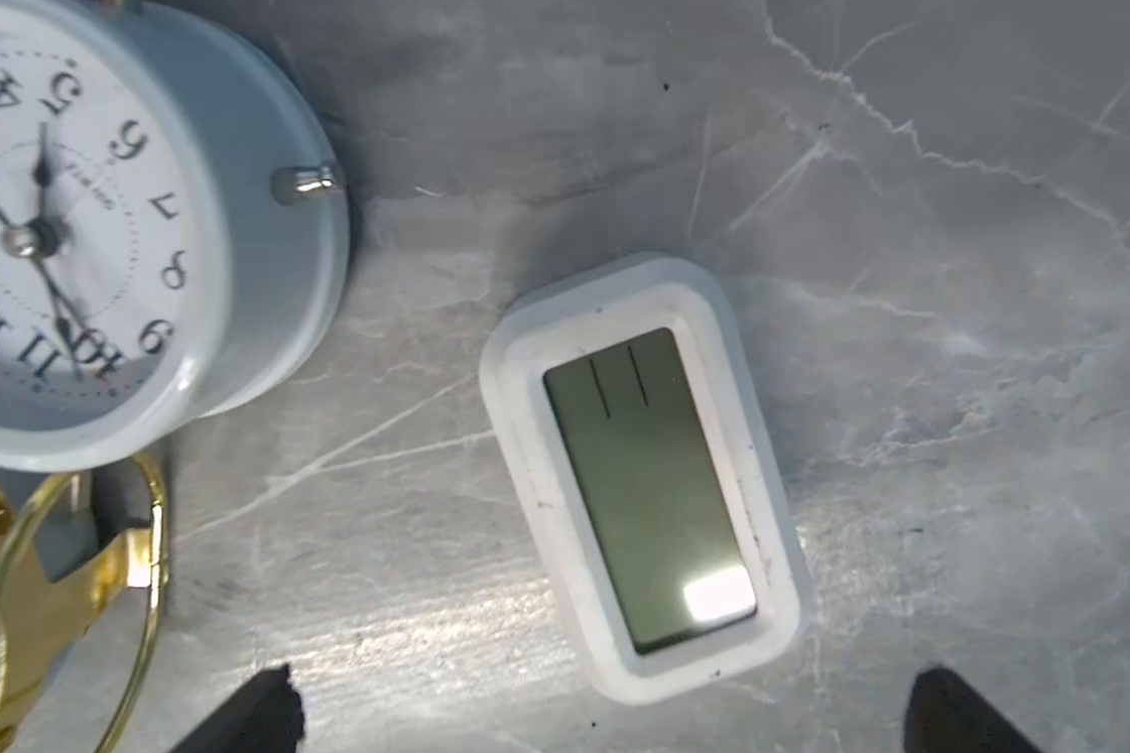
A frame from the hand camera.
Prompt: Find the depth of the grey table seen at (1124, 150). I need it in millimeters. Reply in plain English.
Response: I'd say 163 millimetres.

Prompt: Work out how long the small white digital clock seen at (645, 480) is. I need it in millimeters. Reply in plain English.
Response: I'd put the small white digital clock seen at (645, 480) at 88 millimetres.

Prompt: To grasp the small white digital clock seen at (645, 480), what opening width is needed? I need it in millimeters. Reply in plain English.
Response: I'd say 53 millimetres.

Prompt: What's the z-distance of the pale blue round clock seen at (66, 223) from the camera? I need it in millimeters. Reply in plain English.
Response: Estimated at 126 millimetres.

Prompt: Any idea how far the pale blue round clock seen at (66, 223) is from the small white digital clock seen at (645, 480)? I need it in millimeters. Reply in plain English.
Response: 121 millimetres

